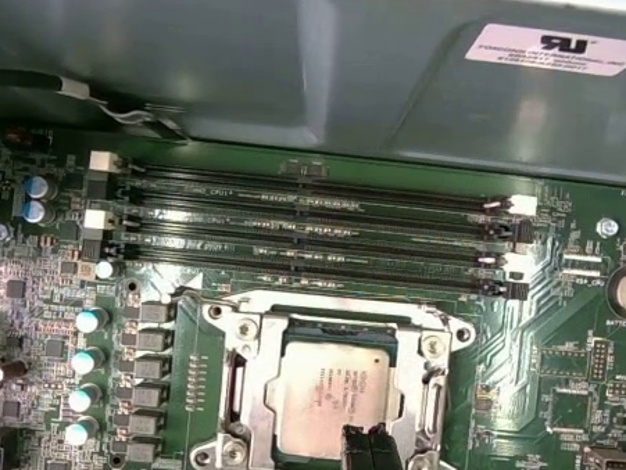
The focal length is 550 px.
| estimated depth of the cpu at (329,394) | 20.0 centimeters. |
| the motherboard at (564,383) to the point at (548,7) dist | 18.2 centimeters. |
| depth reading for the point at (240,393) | 20.4 centimeters. |
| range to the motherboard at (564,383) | 20.8 centimeters. |
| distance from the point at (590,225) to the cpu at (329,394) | 12.1 centimeters. |
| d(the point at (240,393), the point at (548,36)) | 15.9 centimeters. |
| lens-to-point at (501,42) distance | 9.9 centimeters. |
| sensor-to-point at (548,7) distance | 6.3 centimeters. |
